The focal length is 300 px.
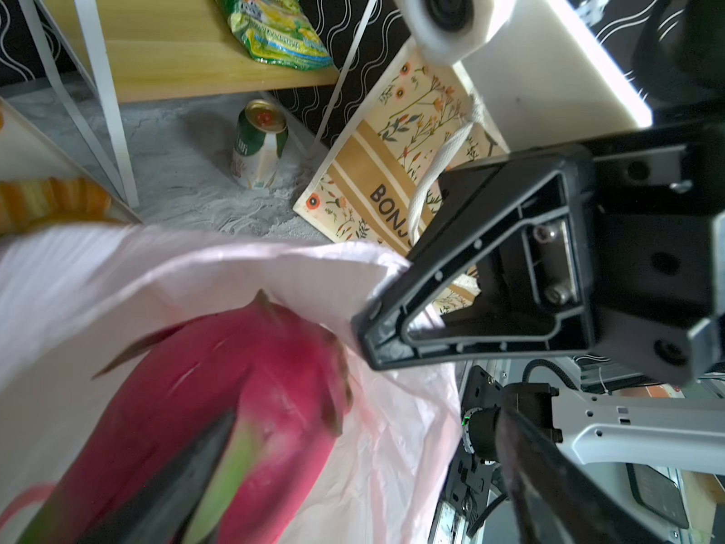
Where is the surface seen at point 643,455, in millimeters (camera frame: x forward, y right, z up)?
(297, 272, -165)

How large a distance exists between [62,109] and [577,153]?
571 mm

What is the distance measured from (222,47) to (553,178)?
39.6cm

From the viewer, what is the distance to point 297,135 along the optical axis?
57.3 cm

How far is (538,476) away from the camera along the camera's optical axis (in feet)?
0.25

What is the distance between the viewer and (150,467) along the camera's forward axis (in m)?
0.08

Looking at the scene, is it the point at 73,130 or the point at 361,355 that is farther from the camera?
the point at 73,130

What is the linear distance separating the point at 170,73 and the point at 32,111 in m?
0.24

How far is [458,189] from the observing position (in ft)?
0.39

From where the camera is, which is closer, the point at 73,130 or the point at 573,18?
the point at 573,18

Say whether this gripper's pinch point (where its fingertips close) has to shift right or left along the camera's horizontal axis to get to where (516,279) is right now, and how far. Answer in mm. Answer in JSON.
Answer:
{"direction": "right", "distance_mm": 55}

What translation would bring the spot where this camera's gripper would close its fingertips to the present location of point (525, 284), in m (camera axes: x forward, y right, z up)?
(0.011, 0.057, 0.042)

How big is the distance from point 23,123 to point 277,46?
31.2 centimetres

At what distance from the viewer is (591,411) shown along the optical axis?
13.07 inches

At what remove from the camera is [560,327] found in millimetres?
107

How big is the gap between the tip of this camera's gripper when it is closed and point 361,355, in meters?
0.02

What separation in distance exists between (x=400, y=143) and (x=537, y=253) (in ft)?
0.96

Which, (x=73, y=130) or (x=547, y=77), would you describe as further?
(x=73, y=130)

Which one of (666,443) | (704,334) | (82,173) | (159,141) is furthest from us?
(159,141)

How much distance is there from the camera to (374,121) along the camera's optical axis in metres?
0.36

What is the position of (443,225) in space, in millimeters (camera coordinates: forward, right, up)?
(105, 29, 16)

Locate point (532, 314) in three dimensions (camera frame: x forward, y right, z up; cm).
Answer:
(11.0, 6.2, -1.4)

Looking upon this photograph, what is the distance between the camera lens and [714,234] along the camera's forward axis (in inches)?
2.89

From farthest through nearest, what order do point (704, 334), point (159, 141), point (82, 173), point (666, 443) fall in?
point (159, 141), point (82, 173), point (666, 443), point (704, 334)

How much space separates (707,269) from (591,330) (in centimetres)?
3.5

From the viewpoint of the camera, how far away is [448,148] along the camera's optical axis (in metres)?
0.28

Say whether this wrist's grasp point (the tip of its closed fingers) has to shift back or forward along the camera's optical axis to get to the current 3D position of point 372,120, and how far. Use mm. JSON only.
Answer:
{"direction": "forward", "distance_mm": 266}
